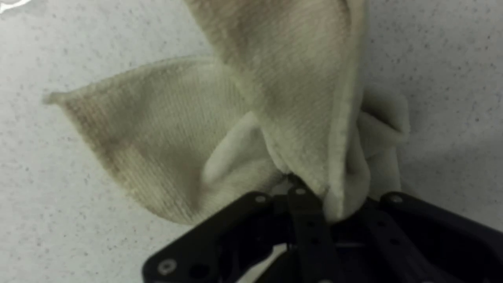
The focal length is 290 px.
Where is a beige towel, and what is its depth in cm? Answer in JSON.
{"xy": [198, 126], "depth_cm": 16.3}
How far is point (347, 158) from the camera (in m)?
0.133
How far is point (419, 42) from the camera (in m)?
0.153
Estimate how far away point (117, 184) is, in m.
0.175
